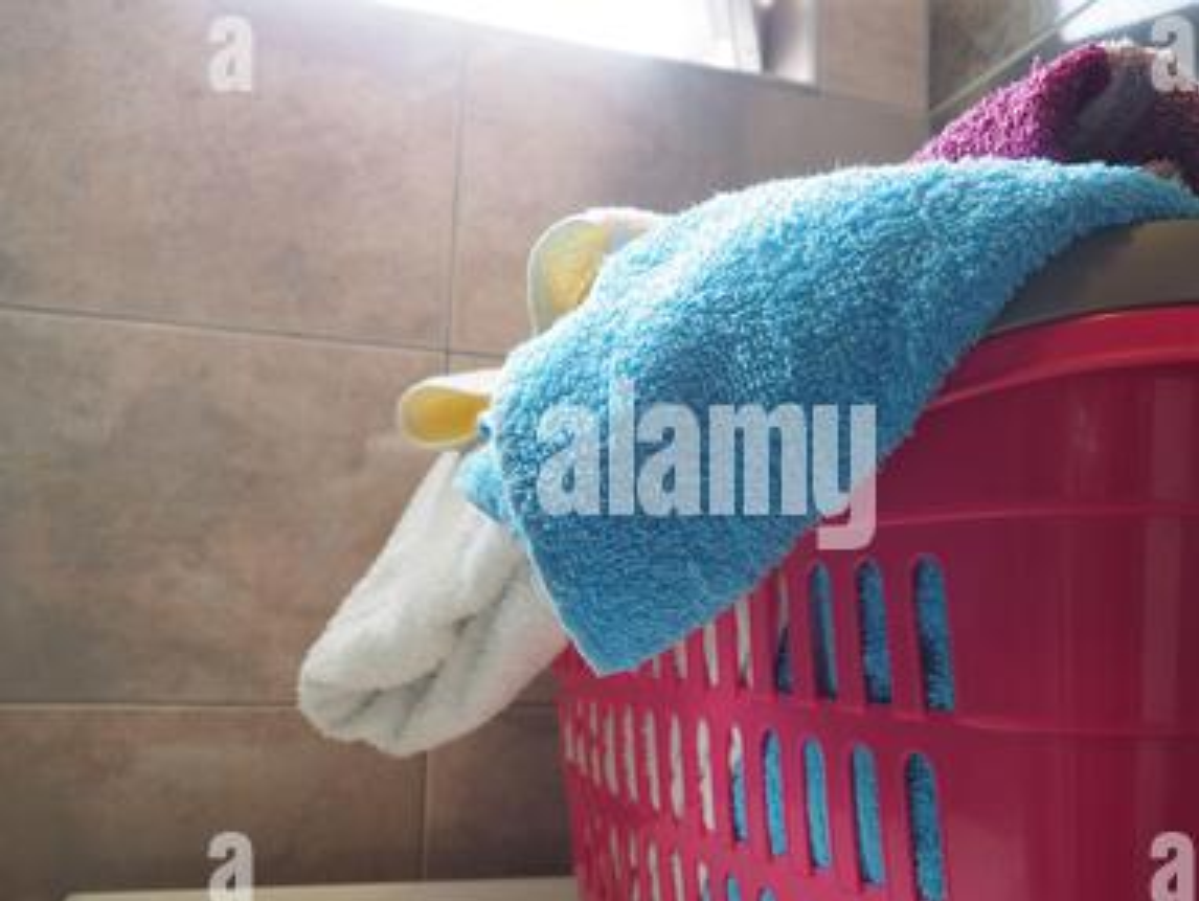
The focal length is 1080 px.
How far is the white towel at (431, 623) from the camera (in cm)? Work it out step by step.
Edge pixels: (461, 455), (298, 702)
Real size ≈ 15.9 cm
Size in the image = sqrt((461 - 298)^2 + (702 - 455)^2) = 296 px
Depth = focal length * real size / size in the image = 1080 * 15.9 / 296 = 58.0 cm
